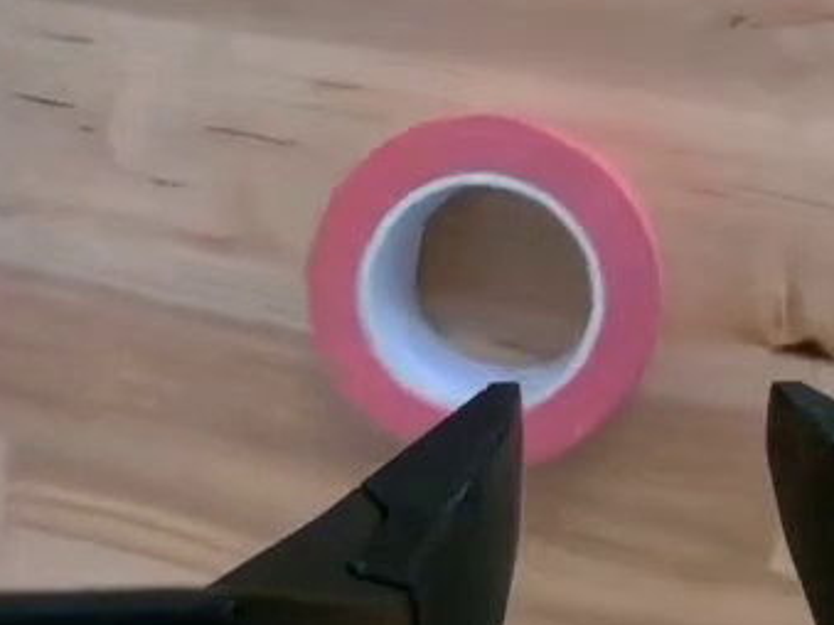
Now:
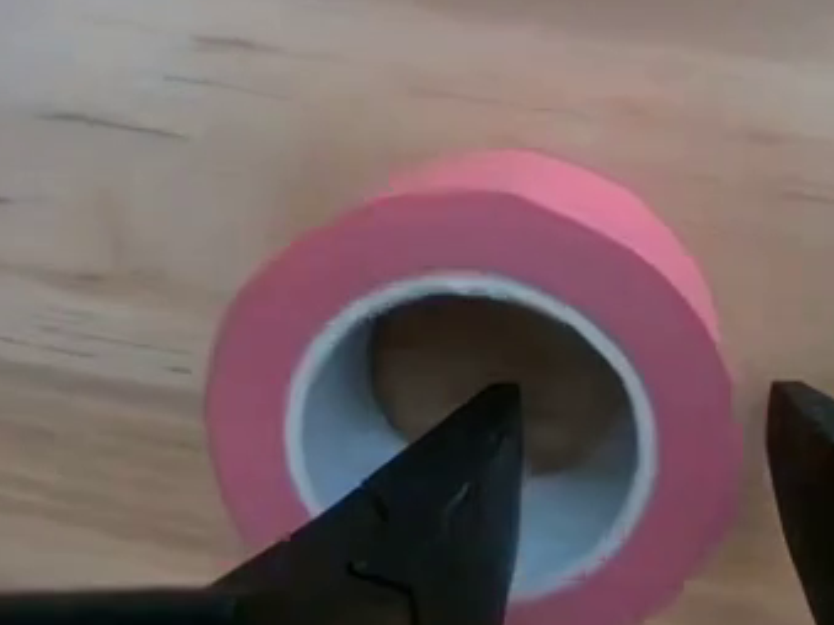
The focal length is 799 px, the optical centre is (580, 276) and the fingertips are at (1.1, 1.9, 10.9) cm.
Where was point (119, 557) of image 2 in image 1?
[217, 453]
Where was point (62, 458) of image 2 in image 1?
[185, 373]
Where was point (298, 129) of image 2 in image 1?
[374, 140]
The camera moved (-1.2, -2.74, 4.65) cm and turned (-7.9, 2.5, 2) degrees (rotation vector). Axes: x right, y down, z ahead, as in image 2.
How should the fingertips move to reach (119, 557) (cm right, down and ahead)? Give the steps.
Match in image 1: (217, 453)
Lens distortion: small
Without the rotation = (217, 453) rotated by (7.9, -2.5, -2) degrees = (187, 356)
Shift in y = 356 - 557 = -201 px
Pixels from centre = 356 - 276 = 80 px
Depth = (focal length · move down - pixels from centre · move ahead) / shift = (799 · (-2.74) - 80 · 4.65) / (-201) = (-2189.26 - 372) / (-201) = -2561.26 / (-201) = 12.7 cm
Right of the camera = (x - centre x) · depth / focal length = (119 - 580) · 12.7 / 799 = -7.3 cm
Down from the camera = (y - centre y) · depth / focal length = (557 - 276) · 12.7 / 799 = 4.5 cm
From the fingertips = (right, down, depth) - fingertips = (-7.3, 4.5, 12.7) - (1.1, 1.9, 10.9) = (-8.4, 2.6, 1.8) cm
Would closing now pinch that exact spot? no
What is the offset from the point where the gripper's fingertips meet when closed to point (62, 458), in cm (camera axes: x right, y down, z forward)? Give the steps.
Match in image 1: (185, 373)
Lens distortion: small
Without the rotation = (185, 373) rotated by (7.9, -2.5, -2) degrees = (146, 278)
Shift in y = 278 - 458 = -180 px
Pixels from centre = 278 - 276 = 2 px
Depth = (focal length · move down - pixels from centre · move ahead) / shift = (799 · (-2.74) - 2 · 4.65) / (-180) = (-2189.26 - 9.3) / (-180) = -2198.56 / (-180) = 12.2 cm
Right of the camera = (x - centre x) · depth / focal length = (62 - 580) · 12.2 / 799 = -7.9 cm
Down from the camera = (y - centre y) · depth / focal length = (458 - 276) · 12.2 / 799 = 2.8 cm
From the fingertips = (right, down, depth) - fingertips = (-7.9, 2.8, 12.2) - (1.1, 1.9, 10.9) = (-9.0, 0.9, 1.3) cm
Would closing now pinch that exact spot? no
